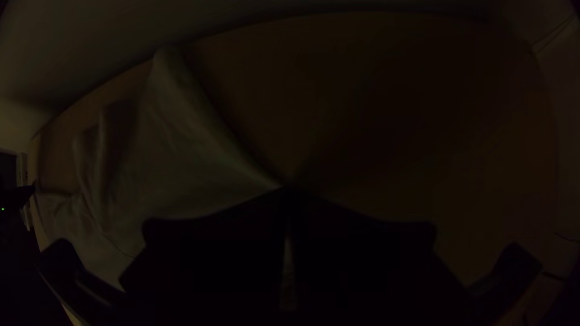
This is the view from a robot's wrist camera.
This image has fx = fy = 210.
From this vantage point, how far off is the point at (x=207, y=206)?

Roughly 4.0 inches from the viewpoint.

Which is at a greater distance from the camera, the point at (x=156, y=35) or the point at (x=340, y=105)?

The point at (x=156, y=35).

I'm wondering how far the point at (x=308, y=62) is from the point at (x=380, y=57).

That's roughly 1.9 inches.

